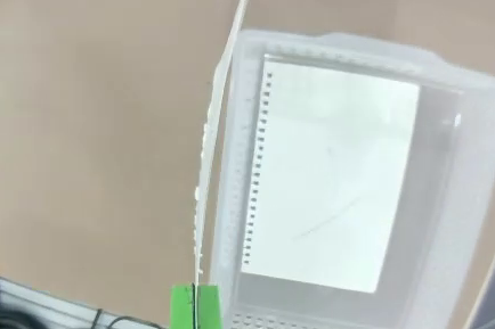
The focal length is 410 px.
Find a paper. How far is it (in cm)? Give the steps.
Position in the image: (335, 129)
Edge pixels: (252, 165), (400, 189)
Size in the image = sqrt((400 - 252)^2 + (189 - 165)^2) = 150 px
Physical size: about 14.1 cm
Distance from the camera = focal length * physical size / size in the image = 410 * 14.1 / 150 = 38.5 cm
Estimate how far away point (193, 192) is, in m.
0.405
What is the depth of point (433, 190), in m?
0.357
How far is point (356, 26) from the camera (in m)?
0.326
